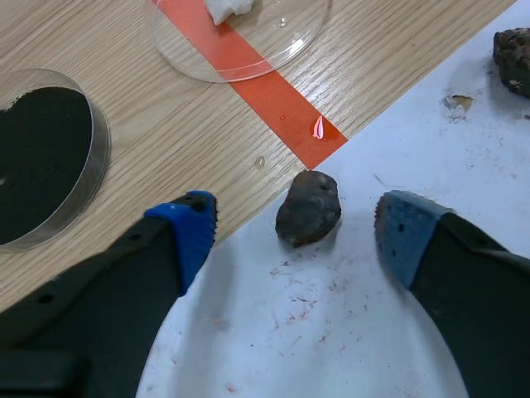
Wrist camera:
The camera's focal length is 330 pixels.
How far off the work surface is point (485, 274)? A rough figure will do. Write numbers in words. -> four centimetres
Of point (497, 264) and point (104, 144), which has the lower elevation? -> point (104, 144)
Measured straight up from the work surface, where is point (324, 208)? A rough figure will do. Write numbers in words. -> two centimetres
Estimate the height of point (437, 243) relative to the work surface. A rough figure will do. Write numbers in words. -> two centimetres
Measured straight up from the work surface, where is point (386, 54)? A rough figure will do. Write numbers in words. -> zero centimetres
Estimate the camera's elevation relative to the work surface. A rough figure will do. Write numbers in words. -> twelve centimetres
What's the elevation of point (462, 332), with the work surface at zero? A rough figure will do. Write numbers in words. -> two centimetres
